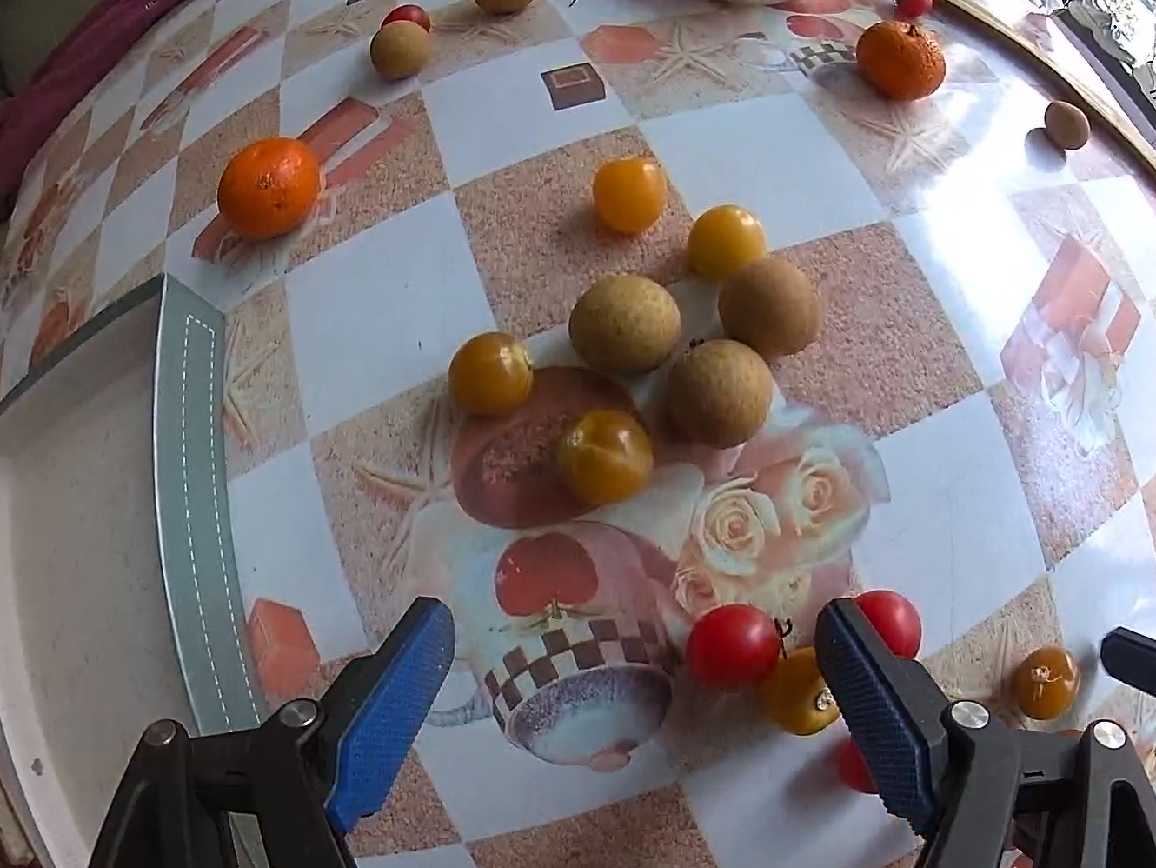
Not the length, the width: how wide is the tan round fruit at (717,385)? I'd estimate 2.4 cm.
Let me know the depth of the tan round fruit at (717,385). Roughly 12.0 cm from the viewpoint.
Tell me how far into the scene the red cherry tomato at (732,644) sits, measured from the camera. 11.7 cm, roughly.
